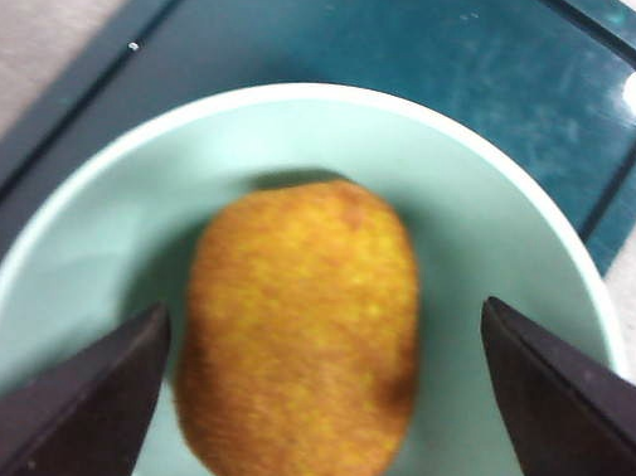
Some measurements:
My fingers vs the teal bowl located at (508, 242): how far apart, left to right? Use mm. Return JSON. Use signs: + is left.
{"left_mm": -37}
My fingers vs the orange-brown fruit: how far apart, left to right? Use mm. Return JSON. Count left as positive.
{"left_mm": 7}
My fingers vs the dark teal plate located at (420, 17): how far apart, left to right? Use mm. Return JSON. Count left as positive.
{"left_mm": -28}
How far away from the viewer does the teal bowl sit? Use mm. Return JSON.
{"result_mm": 121}
